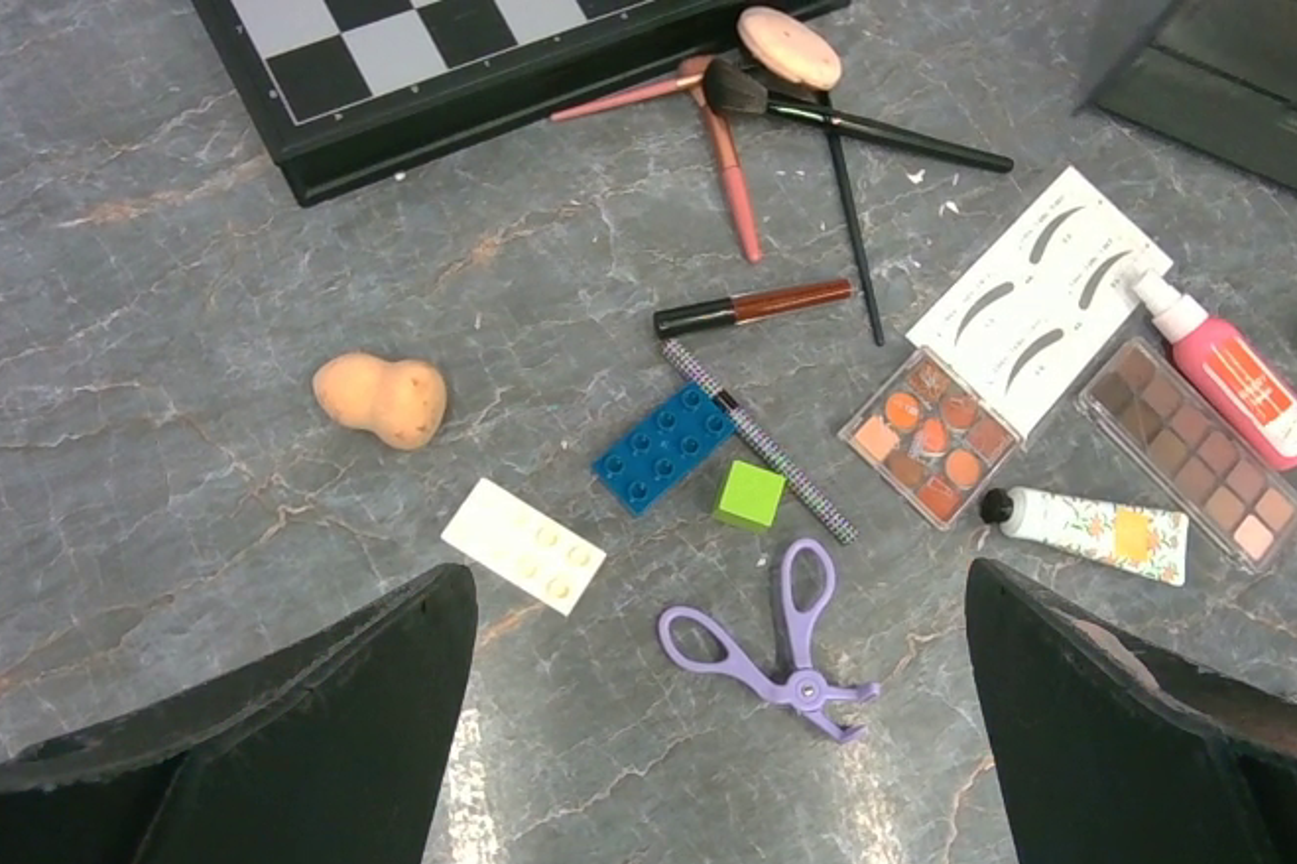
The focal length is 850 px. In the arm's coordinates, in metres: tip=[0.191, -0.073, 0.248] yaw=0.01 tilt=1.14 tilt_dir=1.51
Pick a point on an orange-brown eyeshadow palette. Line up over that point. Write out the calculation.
Orange-brown eyeshadow palette: pixel (926, 432)
Spot straight below the gripper: (640, 649)
Offset right in the picture ~ 0.137 m
Offset up in the picture ~ 0.105 m
Picture right, in the arm's axes = (cos(yaw), sin(yaw)) = (cos(0.01), sin(0.01)) = (1.000, 0.010)
Picture up, in the arm's axes = (-sin(yaw), cos(yaw)) = (-0.010, 1.000)
Move = offset right * picture right + offset up * picture up = 0.137 * (1.000, 0.010) + 0.105 * (-0.010, 1.000) = (0.136, 0.106) m
Goal = tip + move = (0.191, -0.073) + (0.136, 0.106) = (0.327, 0.033) m
Distance to move = sqrt(0.136**2 + 0.106**2) = 0.172 m
Already lined up (within 0.02 m)? 0.172 >= 0.02, so no
